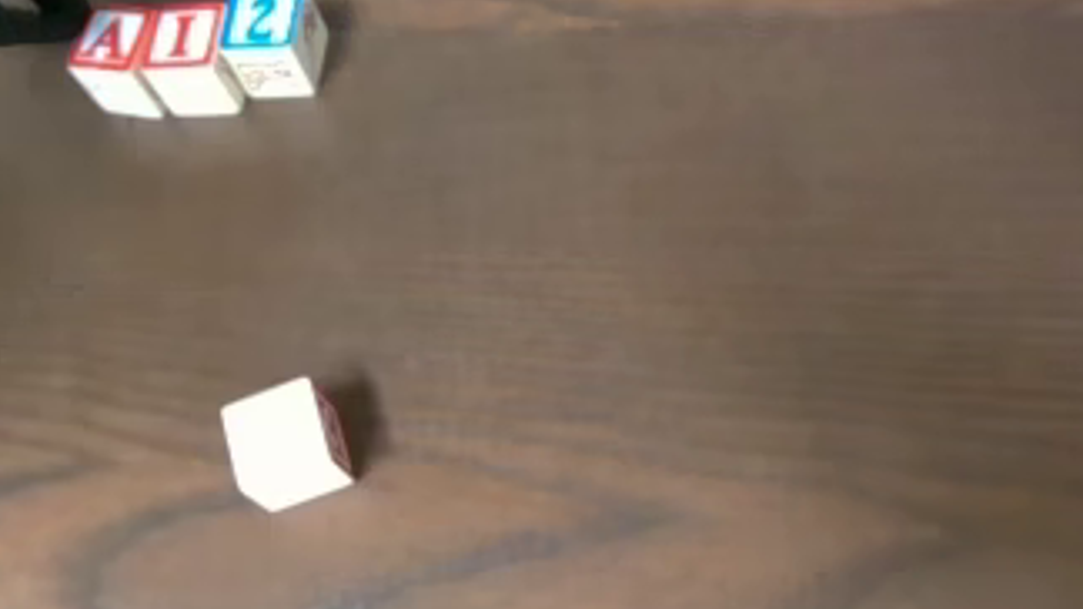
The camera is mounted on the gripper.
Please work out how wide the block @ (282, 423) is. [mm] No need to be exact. Roughly 35 millimeters.
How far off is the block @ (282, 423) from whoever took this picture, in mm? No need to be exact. Roughly 341 millimeters.
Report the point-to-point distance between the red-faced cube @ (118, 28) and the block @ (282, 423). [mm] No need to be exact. Roughly 183 millimeters.
